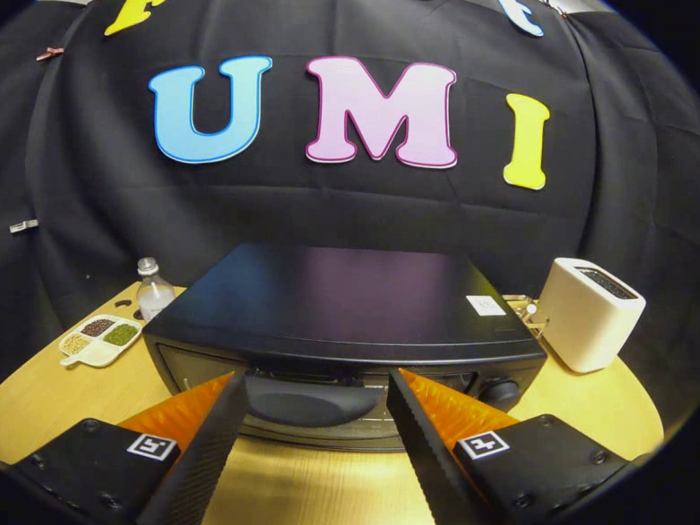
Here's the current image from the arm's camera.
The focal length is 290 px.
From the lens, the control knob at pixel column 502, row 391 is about 185 millimetres away.
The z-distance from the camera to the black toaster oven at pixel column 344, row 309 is 238 millimetres.
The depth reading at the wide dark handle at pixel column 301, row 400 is 158 millimetres.
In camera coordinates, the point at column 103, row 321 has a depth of 421 millimetres.
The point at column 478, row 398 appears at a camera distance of 197 millimetres.
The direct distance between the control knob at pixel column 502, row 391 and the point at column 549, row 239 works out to 734 millimetres.
